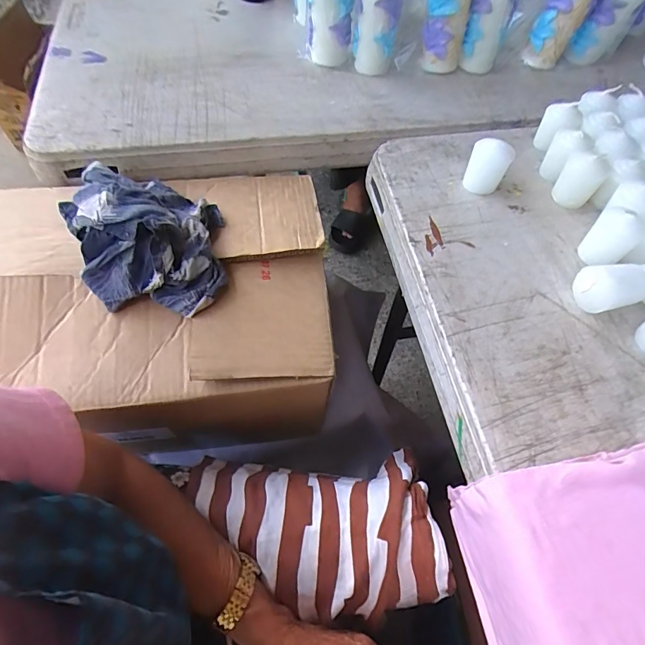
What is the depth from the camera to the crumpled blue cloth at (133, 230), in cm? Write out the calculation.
Opposite edges: (61, 216), (222, 217)
Real size across the line of sight ≈ 15.5 cm
Apparent size = √((222 − 61)² + (217 − 216)²) = 161 px
Focal length ≈ 420 px
Depth = focal length × real size ÷ apparent size = 420 × 15.5 ÷ 161 = 40.4 cm
